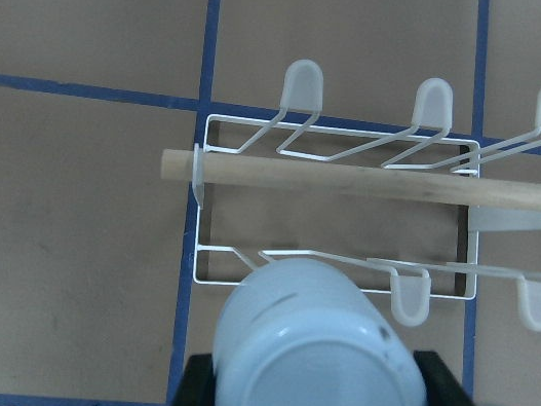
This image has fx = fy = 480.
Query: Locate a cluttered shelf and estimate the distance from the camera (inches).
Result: cluttered shelf not visible
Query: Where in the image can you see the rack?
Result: (254,132)
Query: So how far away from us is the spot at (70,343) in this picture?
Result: approx. 14.1 inches
